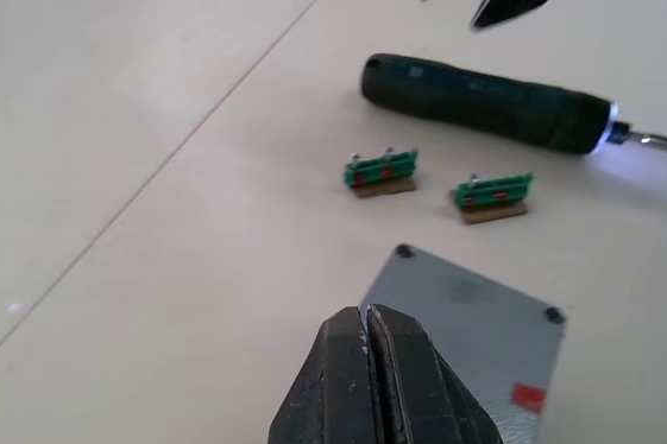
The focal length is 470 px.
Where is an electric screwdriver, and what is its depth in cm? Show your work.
Location: (560, 119)
Endpoints: (524, 142), (537, 83)
Size in the image = √((537 - 524)² + (142 - 83)²) = 60 px
Real size ≈ 3.8 cm
Distance = focal length × real size / size in the image = 470 × 3.8 / 60 = 29.8 cm
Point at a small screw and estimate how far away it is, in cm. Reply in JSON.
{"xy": [554, 315], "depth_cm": 17.6}
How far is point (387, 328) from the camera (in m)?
0.079
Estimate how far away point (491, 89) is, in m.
0.309
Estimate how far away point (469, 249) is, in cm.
26.7
